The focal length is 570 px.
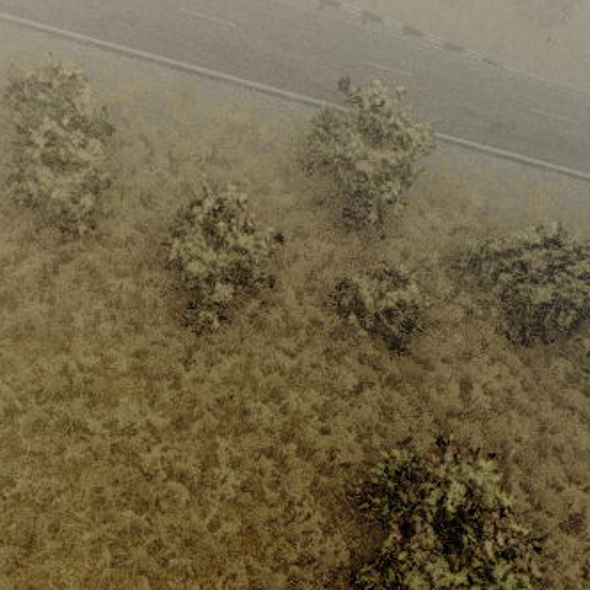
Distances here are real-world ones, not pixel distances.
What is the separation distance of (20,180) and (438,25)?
2192 cm

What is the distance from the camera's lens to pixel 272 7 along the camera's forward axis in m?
22.4

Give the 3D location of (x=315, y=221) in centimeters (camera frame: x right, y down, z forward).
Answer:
(49, -205, 1513)

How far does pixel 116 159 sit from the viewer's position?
14.1 metres

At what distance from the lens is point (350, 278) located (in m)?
12.9

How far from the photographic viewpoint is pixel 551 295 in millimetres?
13894

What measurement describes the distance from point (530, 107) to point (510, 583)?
20144mm

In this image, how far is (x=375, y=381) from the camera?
43.2 feet

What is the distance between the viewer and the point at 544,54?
28.3 meters

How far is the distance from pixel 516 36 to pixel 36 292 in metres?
27.3

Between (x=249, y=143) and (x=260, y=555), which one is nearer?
(x=260, y=555)

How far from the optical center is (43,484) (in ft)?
31.3

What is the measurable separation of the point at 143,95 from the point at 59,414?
32.2 ft

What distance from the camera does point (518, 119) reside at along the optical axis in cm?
2266

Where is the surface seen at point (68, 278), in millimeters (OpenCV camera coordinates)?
(-4792, -394, 11606)

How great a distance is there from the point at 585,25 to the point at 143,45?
28.5 m

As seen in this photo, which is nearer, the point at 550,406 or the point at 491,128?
the point at 550,406

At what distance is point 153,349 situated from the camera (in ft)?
37.5

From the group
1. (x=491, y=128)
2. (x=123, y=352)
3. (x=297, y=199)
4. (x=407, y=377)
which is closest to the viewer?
(x=123, y=352)

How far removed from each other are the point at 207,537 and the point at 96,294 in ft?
16.9

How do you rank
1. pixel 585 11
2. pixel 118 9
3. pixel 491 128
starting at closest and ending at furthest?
pixel 118 9 < pixel 491 128 < pixel 585 11

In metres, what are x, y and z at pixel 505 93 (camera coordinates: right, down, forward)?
(8.74, -8.59, 23.88)

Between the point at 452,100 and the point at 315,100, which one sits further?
the point at 452,100
